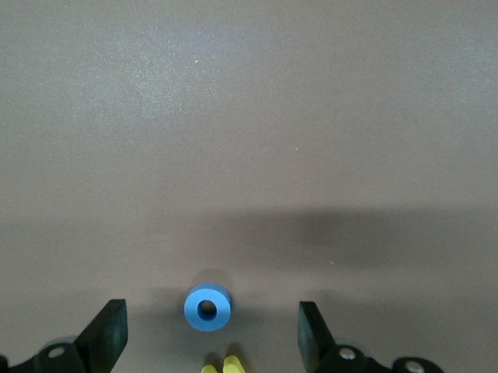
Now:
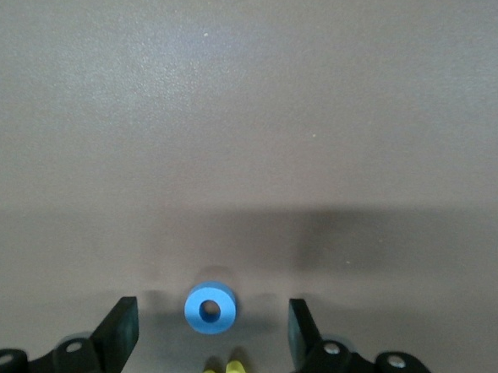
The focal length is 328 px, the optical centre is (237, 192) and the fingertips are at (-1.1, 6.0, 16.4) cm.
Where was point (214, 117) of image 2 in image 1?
[212, 121]
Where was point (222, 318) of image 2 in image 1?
[218, 316]
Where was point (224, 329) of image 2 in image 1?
[220, 326]
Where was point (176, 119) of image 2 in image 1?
[174, 124]
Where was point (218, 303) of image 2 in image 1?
[214, 303]
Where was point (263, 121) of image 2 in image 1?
[261, 124]
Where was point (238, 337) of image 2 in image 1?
[233, 334]
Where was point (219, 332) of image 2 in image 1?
[216, 329]
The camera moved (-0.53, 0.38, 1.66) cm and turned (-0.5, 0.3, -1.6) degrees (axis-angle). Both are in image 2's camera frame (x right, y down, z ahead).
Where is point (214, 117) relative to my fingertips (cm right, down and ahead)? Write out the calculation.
Match in image 1: (212, 121)
Lens distortion: small
Without the rotation = (212, 121) rotated by (0.5, -0.3, 1.6) degrees = (212, 117)
Disparity in x = 212 - 214 = -2 px, too small to triangulate
Depth by eye: about 15.5 cm
Right of the camera = (x - centre x) * depth / focal length = (214 - 237) * 15.5 / 328 = -1.1 cm
Down from the camera = (y - centre y) * depth / focal length = (117 - 192) * 15.5 / 328 = -3.5 cm
Offset = (right, down, depth) - fingertips = (-1.1, -3.5, 15.5) - (-1.1, 6.0, 16.4) = (0.0, -9.5, -0.9) cm
Between the fingers? no
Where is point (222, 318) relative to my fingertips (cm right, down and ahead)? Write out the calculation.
Match in image 1: (218, 316)
Lens distortion: small
Without the rotation = (218, 316) rotated by (0.5, -0.3, 1.6) degrees = (213, 312)
Disparity in x = 213 - 222 = -9 px, too small to triangulate
Depth by eye: about 15.8 cm
Right of the camera = (x - centre x) * depth / focal length = (222 - 237) * 15.8 / 328 = -0.7 cm
Down from the camera = (y - centre y) * depth / focal length = (318 - 192) * 15.8 / 328 = 6.1 cm
Offset = (right, down, depth) - fingertips = (-0.7, 6.1, 15.8) - (-1.1, 6.0, 16.4) = (0.4, 0.1, -0.6) cm
Between the fingers? yes
